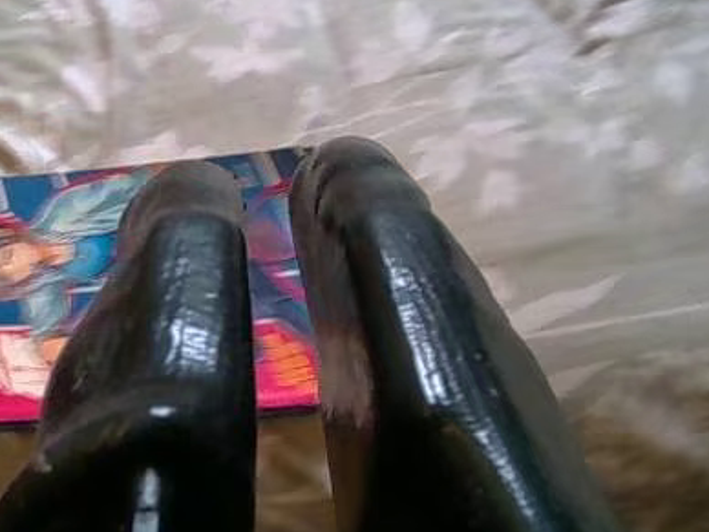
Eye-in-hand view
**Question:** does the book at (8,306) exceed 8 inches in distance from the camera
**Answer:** Yep

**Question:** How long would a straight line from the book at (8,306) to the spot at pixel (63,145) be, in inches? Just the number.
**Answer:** 4.4

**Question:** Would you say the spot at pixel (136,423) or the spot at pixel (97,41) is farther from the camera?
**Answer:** spot at pixel (97,41)

